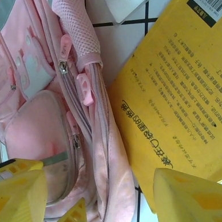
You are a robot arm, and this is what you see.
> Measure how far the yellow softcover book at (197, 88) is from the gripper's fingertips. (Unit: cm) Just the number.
12.5
